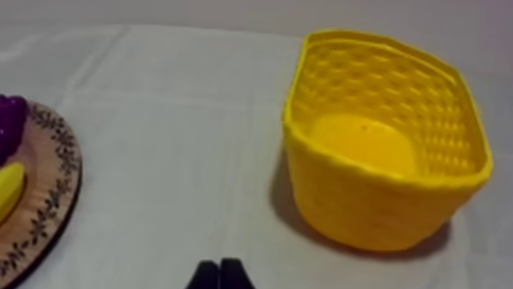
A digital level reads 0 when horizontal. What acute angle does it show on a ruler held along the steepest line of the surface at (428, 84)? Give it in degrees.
75 deg.
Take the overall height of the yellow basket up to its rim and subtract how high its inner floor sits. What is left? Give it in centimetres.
10 centimeters.
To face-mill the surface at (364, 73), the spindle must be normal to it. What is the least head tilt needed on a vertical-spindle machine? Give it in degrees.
84 deg.
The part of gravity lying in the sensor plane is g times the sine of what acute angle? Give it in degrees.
48 deg.
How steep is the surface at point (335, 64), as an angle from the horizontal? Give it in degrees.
81 deg.
